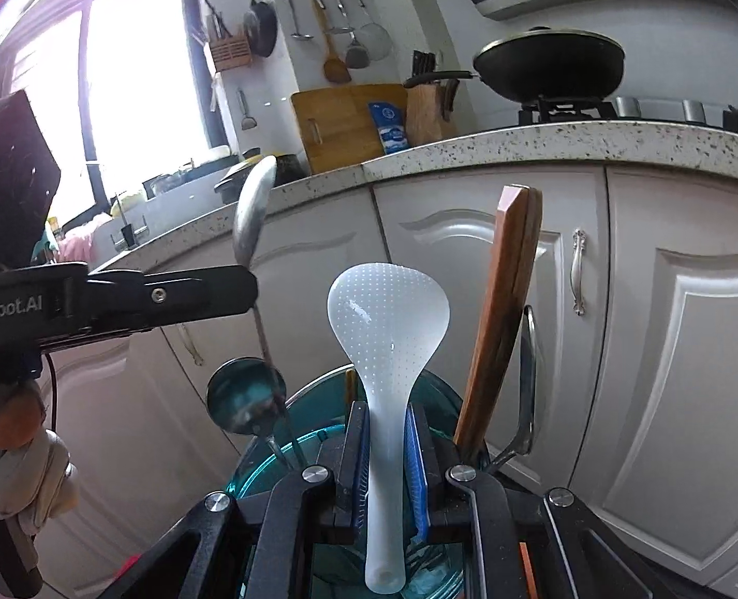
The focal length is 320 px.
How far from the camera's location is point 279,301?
0.569m

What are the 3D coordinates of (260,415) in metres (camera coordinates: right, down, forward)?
(-0.050, 0.052, 0.133)

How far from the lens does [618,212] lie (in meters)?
0.252

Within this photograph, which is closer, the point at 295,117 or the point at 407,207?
the point at 407,207

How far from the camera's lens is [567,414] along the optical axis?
0.411 m

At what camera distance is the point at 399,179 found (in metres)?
0.533

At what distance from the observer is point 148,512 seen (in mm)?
457

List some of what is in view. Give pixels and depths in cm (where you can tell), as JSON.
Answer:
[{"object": "metal utensil", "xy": [527, 378]}, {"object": "wooden handle", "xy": [502, 316], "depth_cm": 7.4}, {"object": "small ladle", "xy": [246, 393], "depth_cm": 12.8}, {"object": "teal container", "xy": [269, 466], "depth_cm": 14.2}, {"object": "white dotted rice paddle", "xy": [388, 326], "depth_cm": 13.3}]

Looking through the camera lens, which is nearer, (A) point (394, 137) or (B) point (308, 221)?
(B) point (308, 221)

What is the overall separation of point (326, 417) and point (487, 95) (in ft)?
3.526

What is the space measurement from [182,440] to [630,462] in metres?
0.787

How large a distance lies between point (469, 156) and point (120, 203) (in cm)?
99.4

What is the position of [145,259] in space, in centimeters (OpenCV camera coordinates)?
(-34.9, -7.1, 40.7)

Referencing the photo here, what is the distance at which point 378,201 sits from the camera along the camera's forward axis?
0.617m

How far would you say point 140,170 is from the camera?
848 mm

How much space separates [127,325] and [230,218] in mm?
441

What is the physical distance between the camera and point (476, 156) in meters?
0.358

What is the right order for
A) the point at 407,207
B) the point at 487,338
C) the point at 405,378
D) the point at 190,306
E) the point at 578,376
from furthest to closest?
the point at 407,207, the point at 578,376, the point at 405,378, the point at 190,306, the point at 487,338
